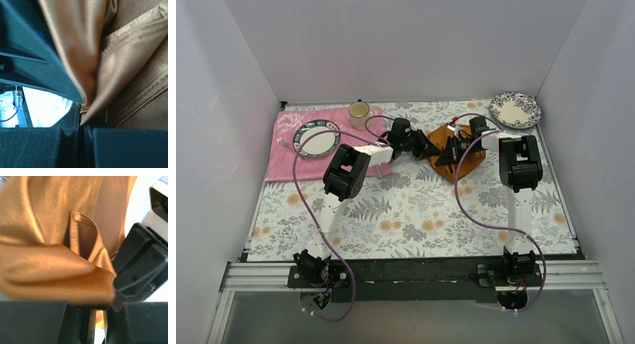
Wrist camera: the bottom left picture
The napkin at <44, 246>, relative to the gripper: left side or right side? left
